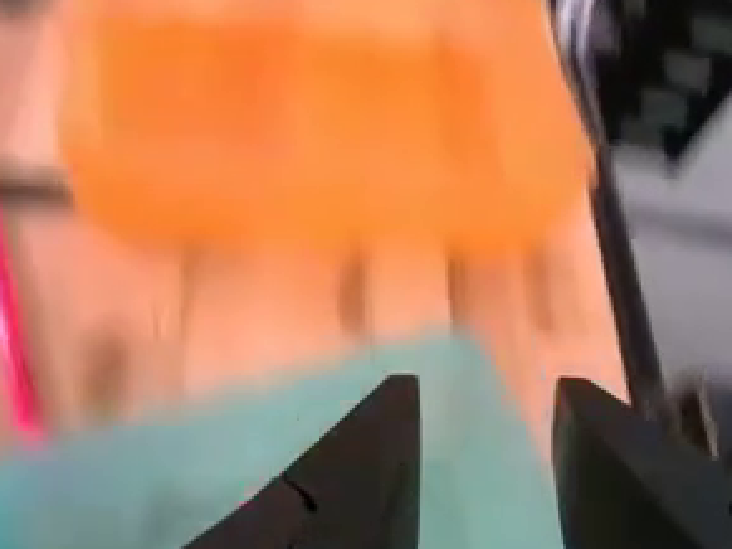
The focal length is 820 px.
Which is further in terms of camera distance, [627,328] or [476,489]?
[627,328]

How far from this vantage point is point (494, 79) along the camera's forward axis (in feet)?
1.721

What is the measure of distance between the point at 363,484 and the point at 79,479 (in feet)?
0.815

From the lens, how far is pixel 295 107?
484 millimetres

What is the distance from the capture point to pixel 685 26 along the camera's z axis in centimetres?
69.1

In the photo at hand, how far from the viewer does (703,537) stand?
63 millimetres

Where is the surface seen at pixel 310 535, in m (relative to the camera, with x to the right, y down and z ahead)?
(-0.004, 0.020, 0.064)

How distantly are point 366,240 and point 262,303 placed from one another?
64 mm

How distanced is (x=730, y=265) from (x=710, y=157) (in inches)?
14.34

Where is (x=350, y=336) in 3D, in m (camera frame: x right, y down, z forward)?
(-0.007, 0.030, 0.399)

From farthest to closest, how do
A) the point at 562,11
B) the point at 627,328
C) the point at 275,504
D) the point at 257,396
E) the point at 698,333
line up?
the point at 698,333 > the point at 562,11 > the point at 627,328 > the point at 257,396 > the point at 275,504

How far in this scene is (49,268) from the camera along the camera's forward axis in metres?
0.383

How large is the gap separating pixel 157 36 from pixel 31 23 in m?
0.068

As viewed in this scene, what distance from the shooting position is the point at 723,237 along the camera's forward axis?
187.1 cm

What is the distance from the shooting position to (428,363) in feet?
1.091

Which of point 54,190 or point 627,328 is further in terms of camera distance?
point 627,328

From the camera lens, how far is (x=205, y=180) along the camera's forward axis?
37.0 cm

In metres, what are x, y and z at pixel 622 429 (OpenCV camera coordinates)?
(0.028, 0.017, 0.086)

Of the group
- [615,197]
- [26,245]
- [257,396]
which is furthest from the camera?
[615,197]

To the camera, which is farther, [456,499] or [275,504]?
[456,499]

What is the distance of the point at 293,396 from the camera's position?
319 mm

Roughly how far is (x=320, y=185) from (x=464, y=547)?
17.5 cm

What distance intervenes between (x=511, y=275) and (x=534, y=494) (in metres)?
0.160
